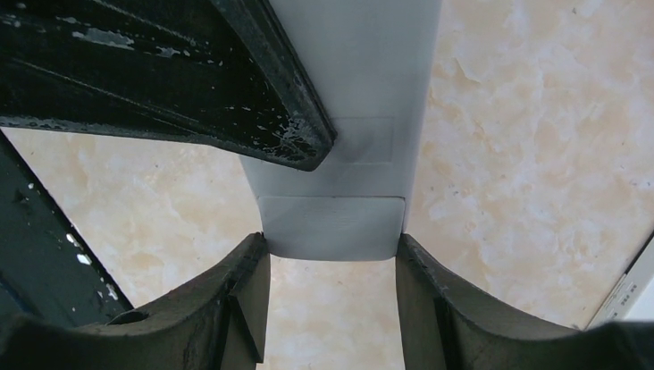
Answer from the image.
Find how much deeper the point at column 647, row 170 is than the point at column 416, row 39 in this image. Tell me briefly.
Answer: Approximately 220 millimetres.
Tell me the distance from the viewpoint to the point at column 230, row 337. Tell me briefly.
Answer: Maybe 83 millimetres.
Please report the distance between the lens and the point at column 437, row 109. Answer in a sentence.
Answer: Its depth is about 281 millimetres.
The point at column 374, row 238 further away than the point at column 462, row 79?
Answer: nope
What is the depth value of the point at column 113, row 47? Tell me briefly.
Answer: 69 millimetres, roughly.
